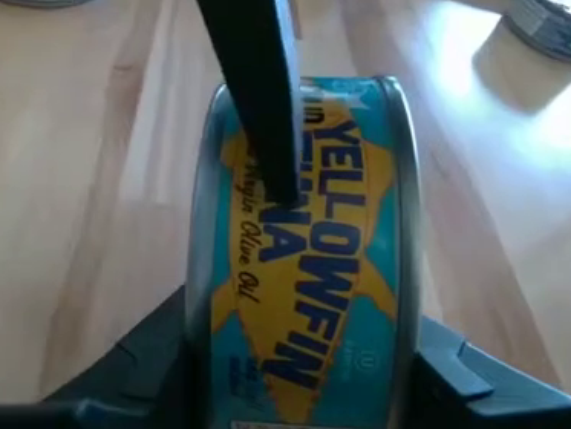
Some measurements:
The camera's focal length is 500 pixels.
How far away does pixel (x=124, y=199) sit from the point where this was shot? Answer: 18.5cm.
How far away does pixel (x=409, y=238) sit from the point where this was shot? Answer: 7.4cm.
How far away does pixel (x=20, y=324) sit from the point where this was shot? Answer: 14.2cm.
How far away does pixel (x=426, y=46) sit from the point where this was shot? Answer: 36.0cm.
How far away does pixel (x=467, y=256) sit from the point where this was shot? Answer: 22.9cm.
How far away does pixel (x=411, y=386) sit from the point where this was shot? Answer: 7.5cm.
For this image, determine the depth of pixel (x=530, y=71). Answer: 38.6cm or so.
